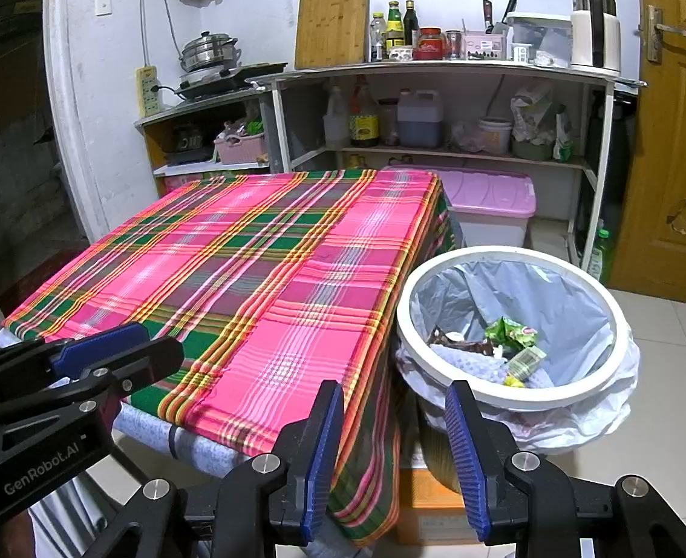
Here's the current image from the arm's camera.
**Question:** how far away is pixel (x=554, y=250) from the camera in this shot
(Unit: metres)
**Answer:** 1.314 m

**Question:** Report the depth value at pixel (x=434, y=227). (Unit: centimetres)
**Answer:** 57.1 cm

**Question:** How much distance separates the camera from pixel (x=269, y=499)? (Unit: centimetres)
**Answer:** 6.9 cm

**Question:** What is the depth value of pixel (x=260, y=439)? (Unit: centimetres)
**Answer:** 22.0 cm

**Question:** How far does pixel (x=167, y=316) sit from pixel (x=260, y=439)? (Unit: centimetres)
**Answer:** 20.6 cm

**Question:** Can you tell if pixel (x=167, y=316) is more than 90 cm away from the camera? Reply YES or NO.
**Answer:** NO

